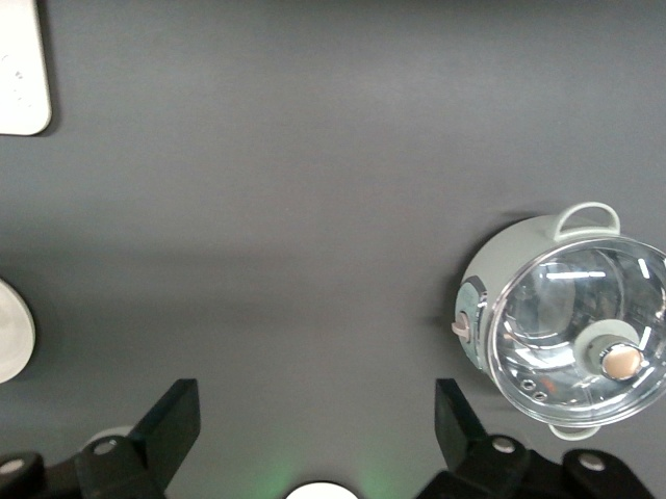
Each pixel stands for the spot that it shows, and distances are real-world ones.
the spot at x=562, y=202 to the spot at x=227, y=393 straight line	57.6 centimetres.
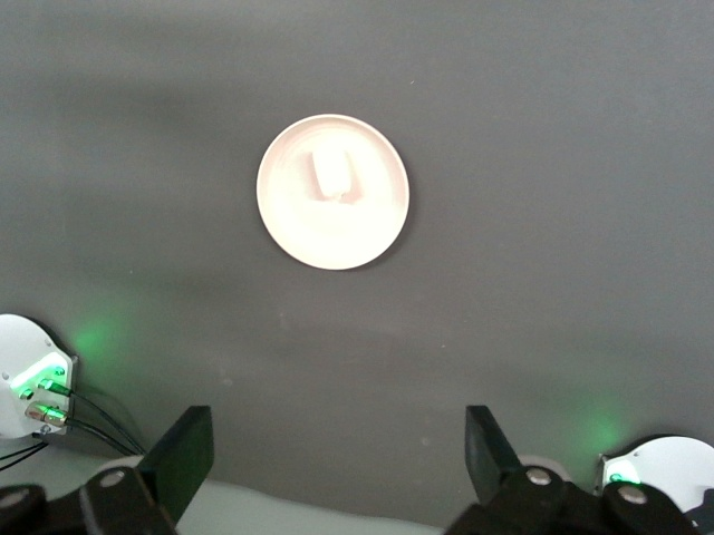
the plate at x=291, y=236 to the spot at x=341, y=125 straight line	16.0 centimetres.
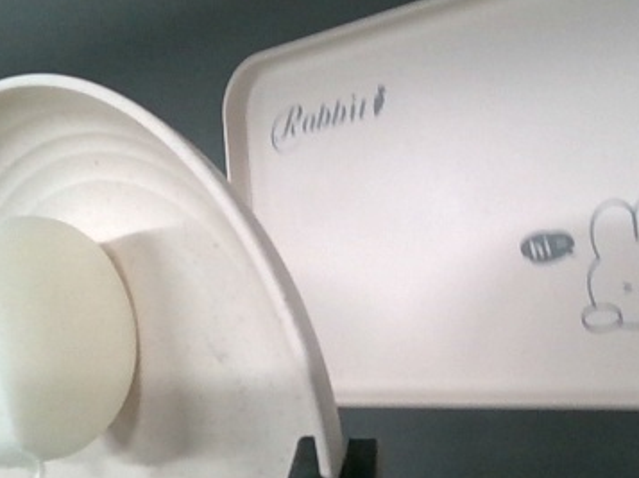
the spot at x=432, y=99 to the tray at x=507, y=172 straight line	6.1 centimetres.
